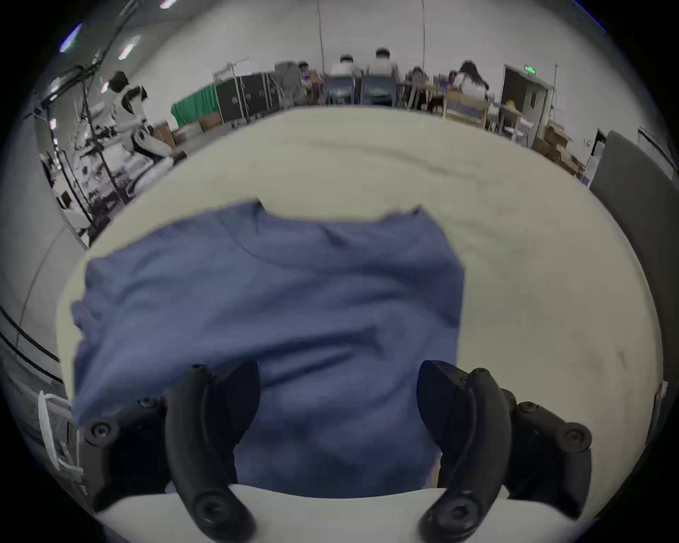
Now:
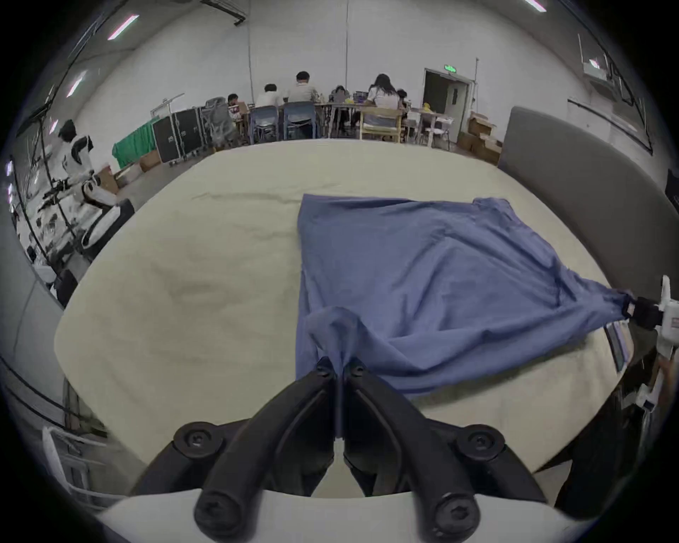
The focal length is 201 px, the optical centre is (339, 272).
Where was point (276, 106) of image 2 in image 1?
[353, 77]
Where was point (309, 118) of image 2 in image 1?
[389, 94]
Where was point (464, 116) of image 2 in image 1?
[541, 122]
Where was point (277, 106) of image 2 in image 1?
[354, 77]
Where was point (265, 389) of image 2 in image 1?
out of view
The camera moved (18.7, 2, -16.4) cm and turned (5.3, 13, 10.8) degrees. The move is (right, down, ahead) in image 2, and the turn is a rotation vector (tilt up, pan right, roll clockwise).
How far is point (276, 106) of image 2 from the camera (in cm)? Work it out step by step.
In image 1: (353, 77)
Lens distortion: too large to triangulate
Depth ≈ 227.2 cm
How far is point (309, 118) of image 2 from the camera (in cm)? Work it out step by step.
In image 1: (389, 94)
Lens distortion: too large to triangulate
Depth ≈ 230.9 cm
